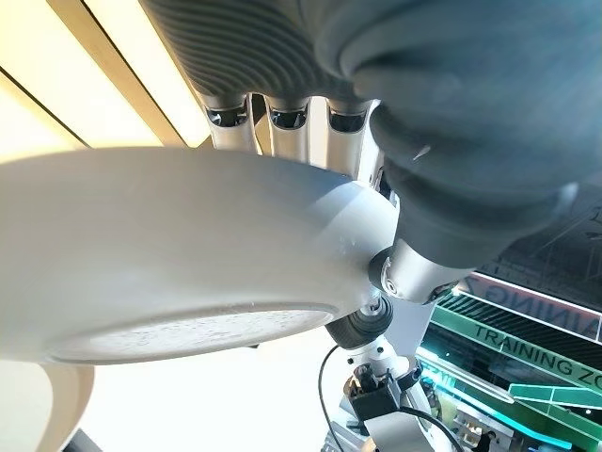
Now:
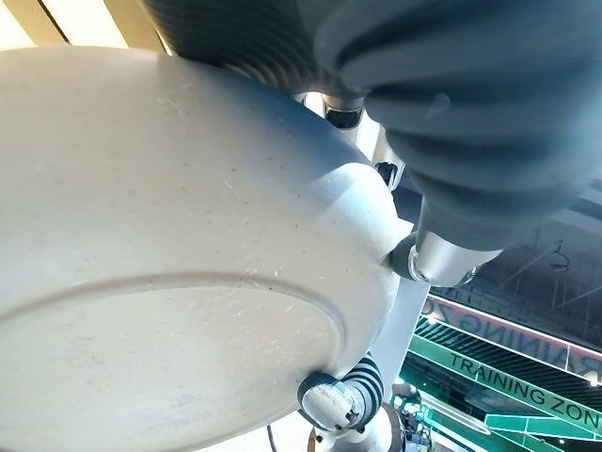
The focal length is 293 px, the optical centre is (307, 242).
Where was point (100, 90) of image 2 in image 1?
moved
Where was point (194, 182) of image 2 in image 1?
moved
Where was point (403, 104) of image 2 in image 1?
on the gripper
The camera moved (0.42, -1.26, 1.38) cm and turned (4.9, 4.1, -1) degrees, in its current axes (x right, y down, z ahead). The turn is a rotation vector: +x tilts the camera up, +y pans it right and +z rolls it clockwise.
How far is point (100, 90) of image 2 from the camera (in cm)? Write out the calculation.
Same point in image 1: it moved, so can't triangulate
Depth by eye ≈ 8.3 cm
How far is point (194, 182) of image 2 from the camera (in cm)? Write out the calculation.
Same point in image 1: it moved, so can't triangulate
Depth by eye ≈ 9.2 cm
